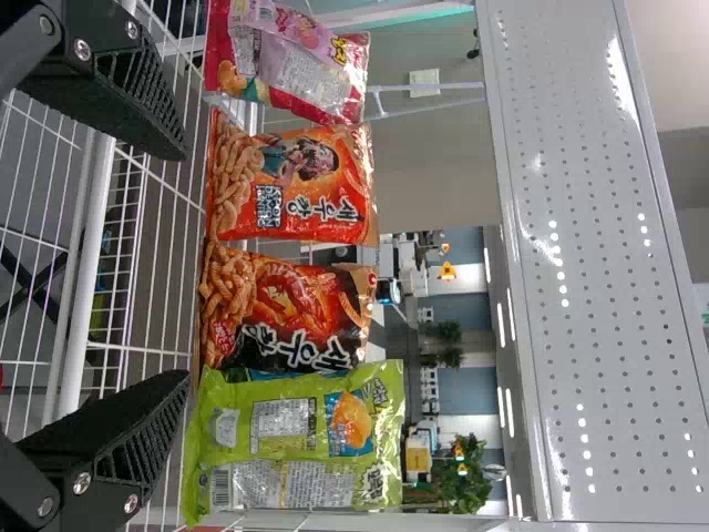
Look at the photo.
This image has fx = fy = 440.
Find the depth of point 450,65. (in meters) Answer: It's about 1.749 meters away.
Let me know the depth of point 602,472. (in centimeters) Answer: Looks like 44.7 centimeters.
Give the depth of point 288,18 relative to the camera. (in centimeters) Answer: Roughly 56.9 centimeters from the viewpoint.
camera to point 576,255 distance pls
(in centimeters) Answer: That's 50.8 centimeters.
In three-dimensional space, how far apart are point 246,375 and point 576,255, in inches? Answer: Roughly 15.6 inches.
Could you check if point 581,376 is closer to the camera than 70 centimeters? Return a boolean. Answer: true
